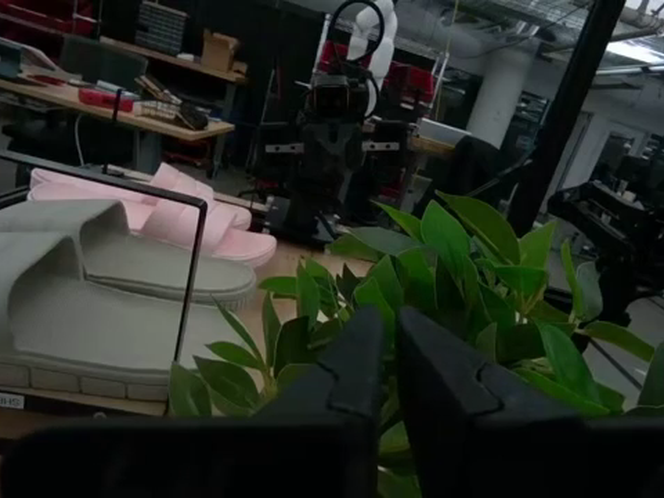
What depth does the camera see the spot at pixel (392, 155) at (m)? 0.60 meters
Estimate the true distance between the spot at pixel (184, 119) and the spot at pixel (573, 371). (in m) 2.21 meters
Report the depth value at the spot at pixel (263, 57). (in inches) 188 inches
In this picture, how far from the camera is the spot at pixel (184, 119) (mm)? 2112 millimeters
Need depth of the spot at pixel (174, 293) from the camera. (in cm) 36 centimeters
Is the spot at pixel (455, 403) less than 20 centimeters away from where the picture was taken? yep
